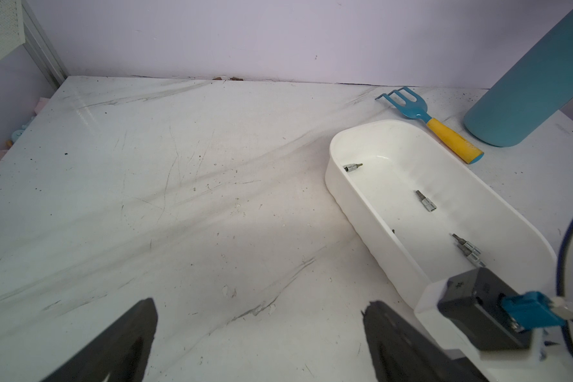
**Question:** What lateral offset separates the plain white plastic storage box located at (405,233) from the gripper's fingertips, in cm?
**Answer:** 19.4 centimetres right.

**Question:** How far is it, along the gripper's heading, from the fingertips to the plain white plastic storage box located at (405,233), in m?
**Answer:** Roughly 0.177 metres.

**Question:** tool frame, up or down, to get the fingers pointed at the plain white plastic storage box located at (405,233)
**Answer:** Down.

